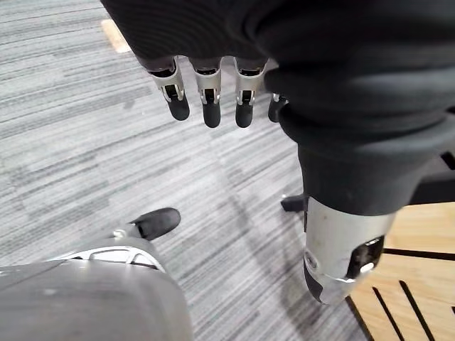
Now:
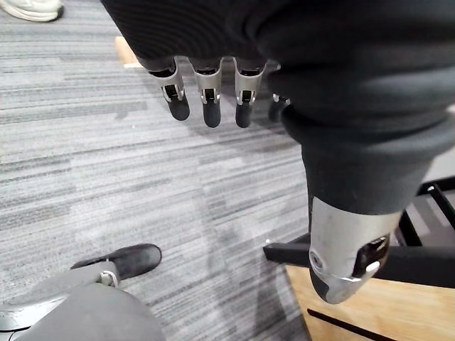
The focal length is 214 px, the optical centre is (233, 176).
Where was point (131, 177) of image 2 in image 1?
[154, 161]
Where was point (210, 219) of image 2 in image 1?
[231, 186]
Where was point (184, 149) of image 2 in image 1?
[194, 127]
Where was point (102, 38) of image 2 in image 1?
[88, 24]
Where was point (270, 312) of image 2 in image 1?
[295, 252]
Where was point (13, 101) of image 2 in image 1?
[22, 108]
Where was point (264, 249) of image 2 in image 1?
[282, 203]
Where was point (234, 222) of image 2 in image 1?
[253, 185]
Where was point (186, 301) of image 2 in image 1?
[226, 257]
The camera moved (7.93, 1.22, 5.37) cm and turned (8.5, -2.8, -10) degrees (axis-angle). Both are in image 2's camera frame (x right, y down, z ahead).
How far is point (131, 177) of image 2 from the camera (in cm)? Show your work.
Match in image 1: (154, 161)
Lens distortion: small
With the camera's turn undone = (154, 161) rotated by (-8.5, 2.8, 10) degrees = (167, 180)
Parallax in x = 167 - 131 = 36 px
Pixels from centre = 167 - 233 = -66 px
Depth = (focal length * move right - pixels from centre * move ahead) / parallax = (214 * 7.93 - (-66) * 5.37) / 36 = (1697.02 - (-354.42)) / 36 = 2051.44 / 36 = 57.0 cm
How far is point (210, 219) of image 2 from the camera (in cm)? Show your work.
Match in image 1: (231, 186)
Lens distortion: small
With the camera's turn undone = (231, 186) rotated by (-8.5, 2.8, 10) degrees = (237, 219)
Parallax in x = 237 - 210 = 27 px
Pixels from centre = 237 - 233 = 4 px
Depth = (focal length * move right - pixels from centre * move ahead) / parallax = (214 * 7.93 - 4 * 5.37) / 27 = (1697.02 - 21.48) / 27 = 1675.54 / 27 = 62.1 cm
